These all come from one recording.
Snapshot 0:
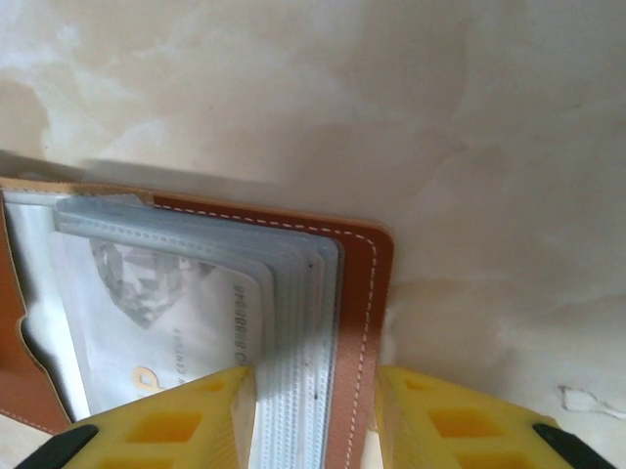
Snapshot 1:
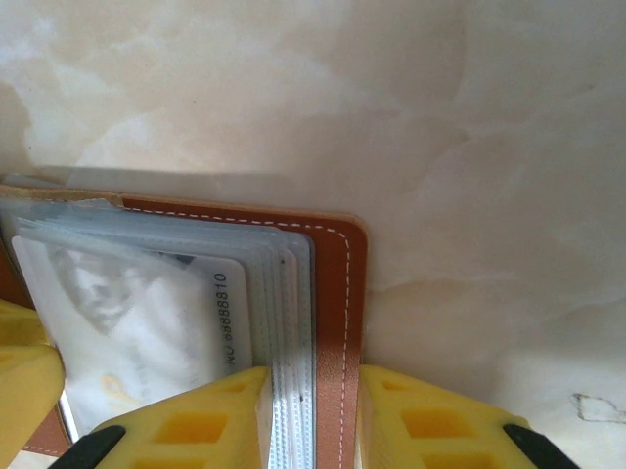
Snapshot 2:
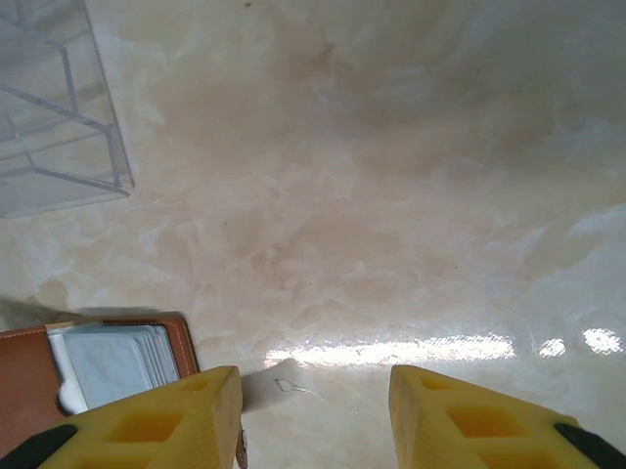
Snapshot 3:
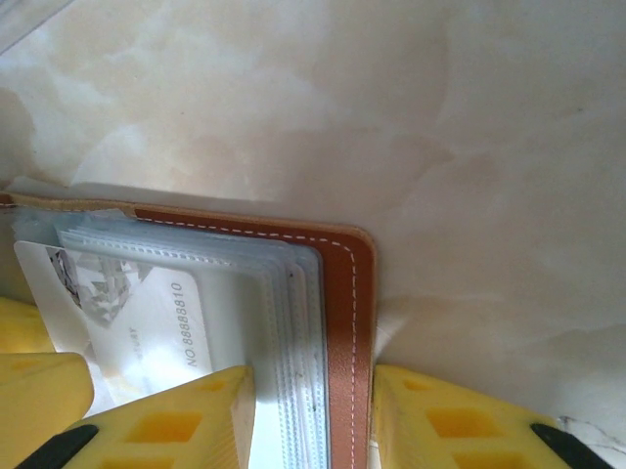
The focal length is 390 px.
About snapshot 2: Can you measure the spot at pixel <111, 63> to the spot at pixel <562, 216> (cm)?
about 20.4 centimeters
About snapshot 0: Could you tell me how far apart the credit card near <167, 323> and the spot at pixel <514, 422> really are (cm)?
about 7.5 centimeters
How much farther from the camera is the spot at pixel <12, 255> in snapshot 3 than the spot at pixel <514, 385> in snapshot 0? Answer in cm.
2.3 centimeters
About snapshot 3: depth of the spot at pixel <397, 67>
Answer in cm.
about 6.2 centimeters
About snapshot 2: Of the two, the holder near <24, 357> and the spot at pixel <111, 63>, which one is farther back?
the holder near <24, 357>
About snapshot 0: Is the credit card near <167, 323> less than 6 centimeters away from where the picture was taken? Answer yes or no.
no
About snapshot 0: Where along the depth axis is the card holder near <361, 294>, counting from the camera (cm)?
about 8.9 centimeters
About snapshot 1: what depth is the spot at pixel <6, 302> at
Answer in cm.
about 11.2 centimeters
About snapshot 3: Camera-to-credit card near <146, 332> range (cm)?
about 9.7 centimeters
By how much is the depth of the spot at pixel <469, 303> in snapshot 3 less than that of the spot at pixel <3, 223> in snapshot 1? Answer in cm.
2.1 centimeters
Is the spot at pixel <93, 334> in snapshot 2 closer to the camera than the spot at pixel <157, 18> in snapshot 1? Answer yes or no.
no
